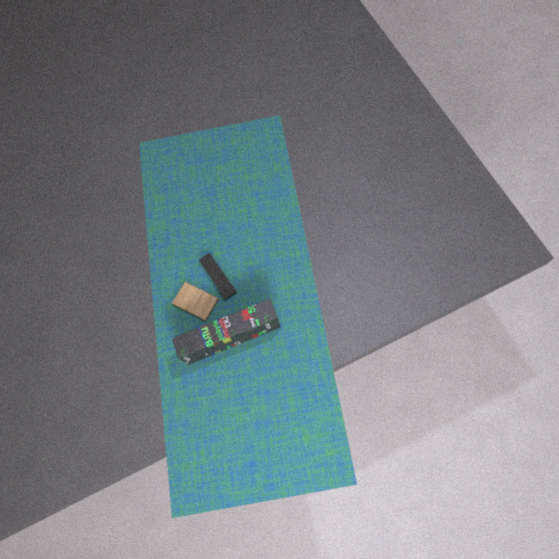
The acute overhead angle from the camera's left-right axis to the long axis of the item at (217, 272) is 55°.
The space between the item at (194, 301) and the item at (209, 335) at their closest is 2 cm.
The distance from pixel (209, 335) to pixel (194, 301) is 9 cm.
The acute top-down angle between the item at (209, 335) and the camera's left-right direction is 22°.
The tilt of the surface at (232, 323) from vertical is 90°.
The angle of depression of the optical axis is 70°.
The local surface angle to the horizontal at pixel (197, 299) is 0°.
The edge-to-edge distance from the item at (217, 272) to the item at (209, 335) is 4 cm.
